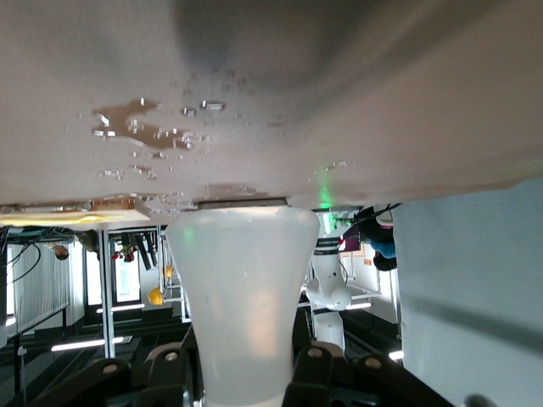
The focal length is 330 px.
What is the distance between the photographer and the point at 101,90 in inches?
5.40

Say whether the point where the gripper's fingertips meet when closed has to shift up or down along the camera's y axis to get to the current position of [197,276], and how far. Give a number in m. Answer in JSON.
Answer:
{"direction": "up", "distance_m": 0.032}

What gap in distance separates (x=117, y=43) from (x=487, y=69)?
150 millimetres

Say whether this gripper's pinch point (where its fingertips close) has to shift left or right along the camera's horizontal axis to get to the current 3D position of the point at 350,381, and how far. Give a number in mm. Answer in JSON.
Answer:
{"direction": "right", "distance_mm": 36}

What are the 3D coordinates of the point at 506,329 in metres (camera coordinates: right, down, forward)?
(1.033, 0.553, 1.443)

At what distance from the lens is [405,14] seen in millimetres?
101

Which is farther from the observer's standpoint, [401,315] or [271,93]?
[401,315]

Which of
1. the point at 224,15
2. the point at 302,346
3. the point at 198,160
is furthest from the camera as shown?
the point at 198,160

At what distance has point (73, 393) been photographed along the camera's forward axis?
0.311 feet

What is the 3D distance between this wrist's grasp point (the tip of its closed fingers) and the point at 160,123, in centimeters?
11.9

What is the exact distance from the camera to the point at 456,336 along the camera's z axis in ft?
5.651

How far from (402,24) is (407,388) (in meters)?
0.113

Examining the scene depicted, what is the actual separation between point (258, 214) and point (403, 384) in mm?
72

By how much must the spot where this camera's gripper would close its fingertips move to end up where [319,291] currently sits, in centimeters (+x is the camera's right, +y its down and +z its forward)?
(19.6, 28.8, 115.7)

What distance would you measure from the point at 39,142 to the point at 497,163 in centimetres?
50.1

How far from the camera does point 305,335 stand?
0.435 feet

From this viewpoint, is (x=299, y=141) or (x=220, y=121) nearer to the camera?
(x=220, y=121)

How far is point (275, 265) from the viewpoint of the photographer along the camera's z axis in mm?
124

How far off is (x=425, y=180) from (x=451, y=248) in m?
1.381

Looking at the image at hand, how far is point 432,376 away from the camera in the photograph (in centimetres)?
191.3

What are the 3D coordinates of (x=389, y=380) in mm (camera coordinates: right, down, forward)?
(36, 54, 99)

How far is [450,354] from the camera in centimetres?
176.7

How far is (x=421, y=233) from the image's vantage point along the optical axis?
1973mm

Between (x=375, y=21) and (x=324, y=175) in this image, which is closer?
(x=375, y=21)

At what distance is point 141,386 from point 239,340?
0.115 ft

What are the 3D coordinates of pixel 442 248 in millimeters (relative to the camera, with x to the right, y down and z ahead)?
(934, 243, 1804)

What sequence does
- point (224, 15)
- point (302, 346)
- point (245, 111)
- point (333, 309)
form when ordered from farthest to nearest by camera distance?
point (333, 309)
point (245, 111)
point (302, 346)
point (224, 15)
